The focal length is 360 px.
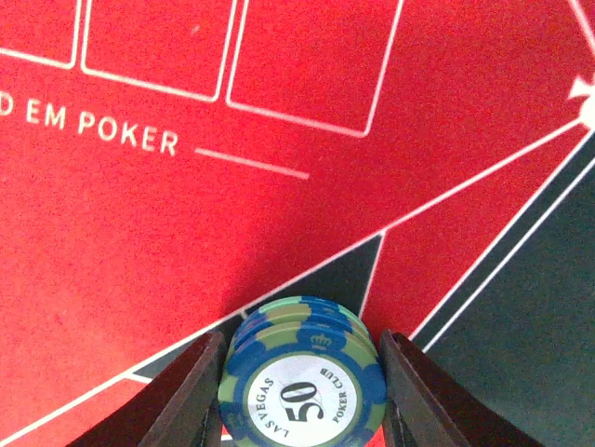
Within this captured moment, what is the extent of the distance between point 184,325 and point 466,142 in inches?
3.40

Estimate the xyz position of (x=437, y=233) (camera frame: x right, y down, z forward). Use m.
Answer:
(0.035, 0.002, 0.090)

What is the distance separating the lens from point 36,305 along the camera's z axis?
0.335ft

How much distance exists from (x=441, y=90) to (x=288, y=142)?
0.123 feet

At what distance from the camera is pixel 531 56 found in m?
0.08

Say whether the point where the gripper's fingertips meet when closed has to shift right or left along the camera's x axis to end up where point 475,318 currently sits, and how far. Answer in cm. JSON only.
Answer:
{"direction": "right", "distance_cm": 4.5}

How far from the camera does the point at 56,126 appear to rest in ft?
0.30

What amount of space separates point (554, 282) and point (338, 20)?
8.2 centimetres

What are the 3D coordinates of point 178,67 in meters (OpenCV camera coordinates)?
(-0.028, -0.038, 0.087)

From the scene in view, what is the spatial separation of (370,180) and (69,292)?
0.09 meters

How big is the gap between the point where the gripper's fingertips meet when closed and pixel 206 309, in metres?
0.03

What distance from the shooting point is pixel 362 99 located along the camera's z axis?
8.5 centimetres

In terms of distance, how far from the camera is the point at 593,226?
3.40 inches

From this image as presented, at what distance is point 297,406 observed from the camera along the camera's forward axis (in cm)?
8.3

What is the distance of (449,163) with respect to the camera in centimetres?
8.6

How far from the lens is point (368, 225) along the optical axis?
0.09 m

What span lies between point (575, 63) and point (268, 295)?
0.09 metres

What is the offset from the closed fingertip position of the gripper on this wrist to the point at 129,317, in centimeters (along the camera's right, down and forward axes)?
(-4.8, -0.8, 0.5)

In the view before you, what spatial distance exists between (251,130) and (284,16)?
0.03 metres

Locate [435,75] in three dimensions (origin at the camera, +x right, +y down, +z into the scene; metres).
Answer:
(0.032, -0.034, 0.083)

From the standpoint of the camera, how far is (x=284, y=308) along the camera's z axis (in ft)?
0.29

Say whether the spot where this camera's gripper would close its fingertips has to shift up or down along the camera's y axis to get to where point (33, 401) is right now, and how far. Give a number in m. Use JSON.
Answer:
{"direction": "down", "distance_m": 0.019}
